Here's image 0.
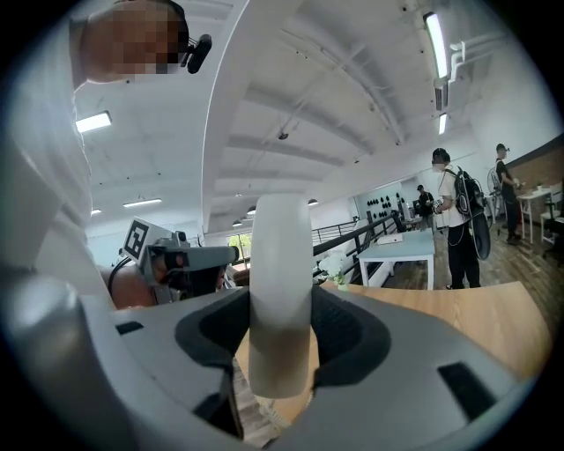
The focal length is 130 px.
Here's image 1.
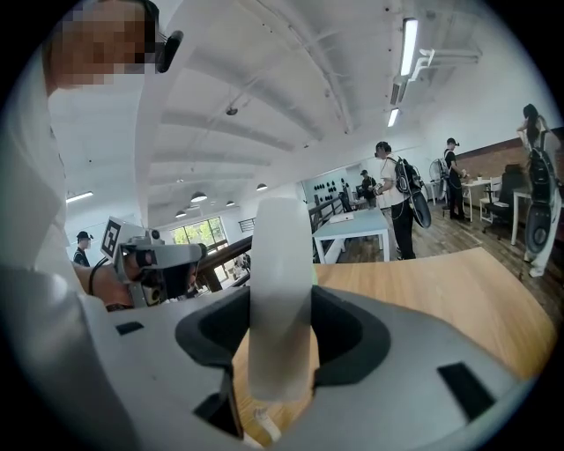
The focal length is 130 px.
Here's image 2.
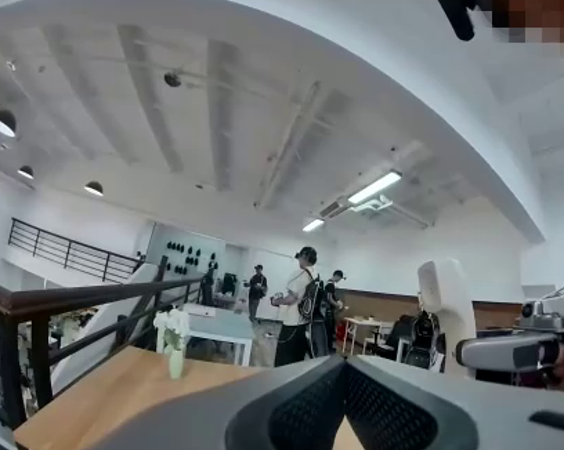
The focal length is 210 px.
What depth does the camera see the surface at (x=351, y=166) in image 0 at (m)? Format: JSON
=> {"result_m": 5.60}
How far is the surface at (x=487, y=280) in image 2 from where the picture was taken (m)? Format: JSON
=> {"result_m": 1.91}
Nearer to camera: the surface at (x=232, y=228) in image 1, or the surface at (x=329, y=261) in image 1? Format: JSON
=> {"result": "surface at (x=329, y=261) in image 1"}
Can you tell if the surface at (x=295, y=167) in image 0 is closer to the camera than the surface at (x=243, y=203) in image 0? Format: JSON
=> {"result": true}
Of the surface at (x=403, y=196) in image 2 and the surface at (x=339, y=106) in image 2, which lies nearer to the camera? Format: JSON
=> {"result": "surface at (x=339, y=106) in image 2"}
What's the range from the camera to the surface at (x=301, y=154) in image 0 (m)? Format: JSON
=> {"result_m": 4.23}
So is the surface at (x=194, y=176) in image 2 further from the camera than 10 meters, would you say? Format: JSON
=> {"result": false}
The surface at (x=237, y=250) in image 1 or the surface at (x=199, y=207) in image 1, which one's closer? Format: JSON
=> {"result": "surface at (x=237, y=250) in image 1"}
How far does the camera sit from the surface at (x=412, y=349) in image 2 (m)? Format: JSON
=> {"result_m": 1.76}
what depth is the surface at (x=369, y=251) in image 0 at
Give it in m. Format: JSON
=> {"result_m": 1.43}
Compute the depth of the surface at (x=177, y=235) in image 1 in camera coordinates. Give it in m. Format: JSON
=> {"result_m": 5.79}
